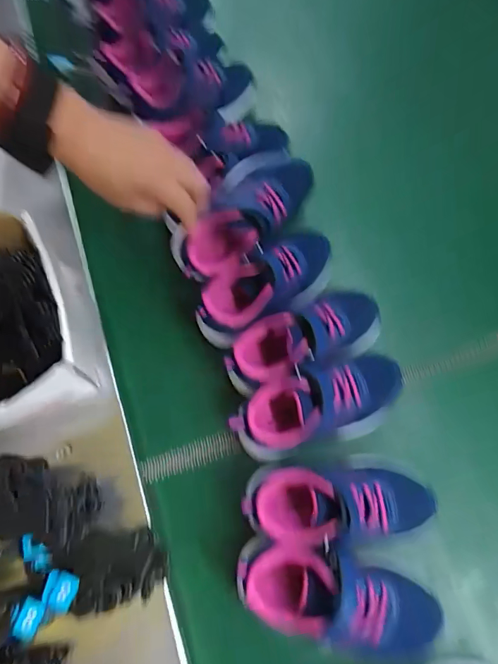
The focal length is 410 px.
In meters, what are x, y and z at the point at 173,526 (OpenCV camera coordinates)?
(-0.075, 0.194, 0.411)

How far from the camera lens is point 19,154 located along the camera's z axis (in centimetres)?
35.4

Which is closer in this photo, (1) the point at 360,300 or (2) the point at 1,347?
(2) the point at 1,347

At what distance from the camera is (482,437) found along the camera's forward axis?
0.467 meters

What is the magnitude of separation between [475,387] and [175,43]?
1.933 feet

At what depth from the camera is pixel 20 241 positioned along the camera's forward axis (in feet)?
1.319

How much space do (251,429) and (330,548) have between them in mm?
113

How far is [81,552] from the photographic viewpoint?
0.360m

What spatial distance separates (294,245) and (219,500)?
0.895ft

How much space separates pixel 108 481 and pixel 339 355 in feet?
0.919

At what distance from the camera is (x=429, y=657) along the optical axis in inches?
14.00

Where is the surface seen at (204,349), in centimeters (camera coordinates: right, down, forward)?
(-4.9, 2.0, 45.6)

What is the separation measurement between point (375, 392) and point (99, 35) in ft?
2.052

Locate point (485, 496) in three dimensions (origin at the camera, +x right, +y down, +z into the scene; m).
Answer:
(0.266, 0.185, 0.465)

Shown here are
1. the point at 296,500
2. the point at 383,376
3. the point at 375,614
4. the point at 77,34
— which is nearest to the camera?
the point at 375,614

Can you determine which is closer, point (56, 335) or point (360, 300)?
point (56, 335)

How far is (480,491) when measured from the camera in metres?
0.465

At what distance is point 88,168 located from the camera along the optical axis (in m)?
0.337

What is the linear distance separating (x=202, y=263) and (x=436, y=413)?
0.312 m

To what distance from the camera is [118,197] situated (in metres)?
0.361

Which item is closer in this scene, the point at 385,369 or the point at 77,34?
the point at 385,369

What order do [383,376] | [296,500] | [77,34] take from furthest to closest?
[77,34] → [383,376] → [296,500]

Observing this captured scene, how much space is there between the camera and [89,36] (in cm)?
60.9
